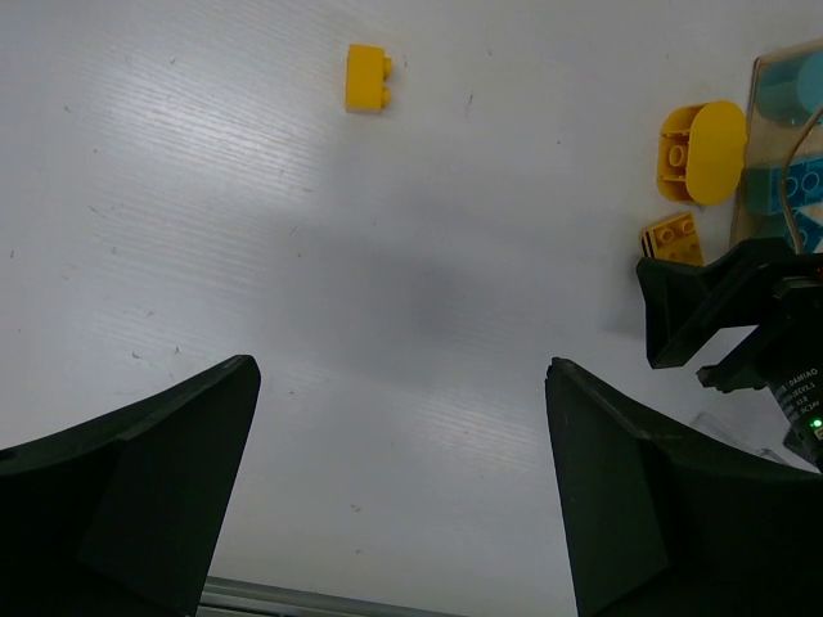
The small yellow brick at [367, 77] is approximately 2.6 cm in width.
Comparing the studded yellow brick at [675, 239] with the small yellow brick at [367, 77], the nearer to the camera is the small yellow brick.
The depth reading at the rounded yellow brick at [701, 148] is 31.2 cm.
